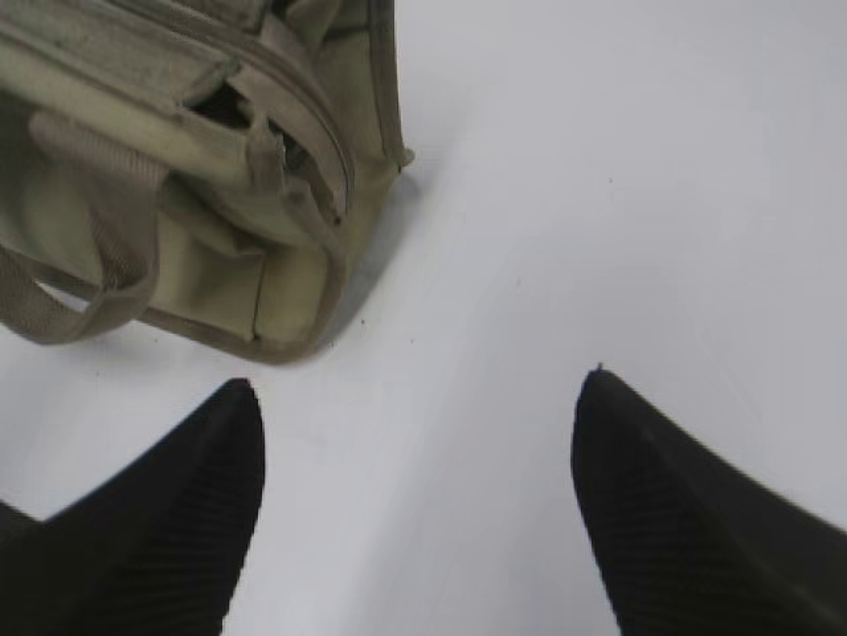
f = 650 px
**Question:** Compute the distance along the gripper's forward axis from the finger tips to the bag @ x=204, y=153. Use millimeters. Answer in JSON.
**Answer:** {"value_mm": 115}

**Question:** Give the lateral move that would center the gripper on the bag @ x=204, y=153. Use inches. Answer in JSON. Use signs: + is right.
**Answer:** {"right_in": -2.7}

